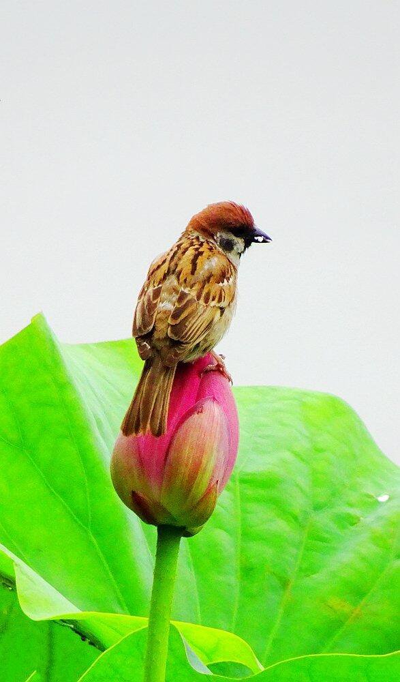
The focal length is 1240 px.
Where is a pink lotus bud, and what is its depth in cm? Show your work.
Location: (182, 453)
Endpoints: (149, 523), (214, 359)
Size in the image = sqrt((214 - 149)**2 + (523 - 359)**2) = 176 px
Physical size ~ 9.0 cm
Distance from the camera = focal length * physical size / size in the image = 1240 * 9.0 / 176 = 63.4 cm
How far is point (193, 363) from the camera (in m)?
0.70
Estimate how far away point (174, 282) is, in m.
0.79
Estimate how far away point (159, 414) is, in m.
0.64
